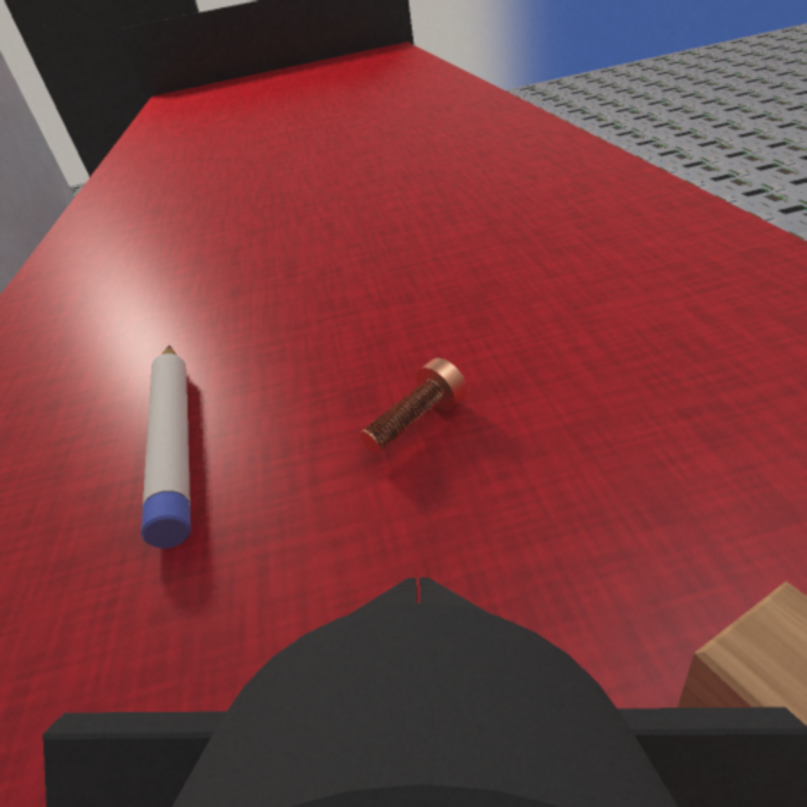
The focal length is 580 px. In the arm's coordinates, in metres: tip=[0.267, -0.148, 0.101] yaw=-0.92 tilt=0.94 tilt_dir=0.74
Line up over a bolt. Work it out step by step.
Bolt: pixel (430, 394)
Spot straight below the gripper: (431, 647)
Error right in the image ≈ 0.005 m
Error up in the image ≈ 0.107 m
Image right, in the arm's axes = (cos(yaw), sin(yaw)) = (cos(-0.92), sin(-0.92)) = (0.606, -0.796)
Image up, in the arm's axes = (-sin(yaw), cos(yaw)) = (0.796, 0.606)
Move = error right × image right + error up × image up = 0.005 × (0.606, -0.796) + 0.107 × (0.796, 0.606) = (0.088, 0.061) m
New position = tip + move = (0.267, -0.148) + (0.088, 0.061) = (0.355, -0.087) m
Length of the move = √(0.088² + 0.061²) = 0.107 m
Lined up before moving (within 0.02 m)? 0.107 ≥ 0.02, so no
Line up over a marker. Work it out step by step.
Marker: pixel (167, 456)
Spot straight below the gripper: (431, 647)
Error right in the image ≈ -0.107 m
Error up in the image ≈ 0.084 m
Image right, in the arm's axes = (cos(yaw), sin(yaw)) = (cos(-0.92), sin(-0.92)) = (0.606, -0.796)
Image up, in the arm's axes = (-sin(yaw), cos(yaw)) = (0.796, 0.606)
Move = error right × image right + error up × image up = -0.107 × (0.606, -0.796) + 0.084 × (0.796, 0.606) = (0.002, 0.136) m
New position = tip + move = (0.267, -0.148) + (0.002, 0.136) = (0.269, -0.012) m
Length of the move = √(0.002² + 0.136²) = 0.136 m
Lined up before moving (within 0.02 m)? 0.136 ≥ 0.02, so no
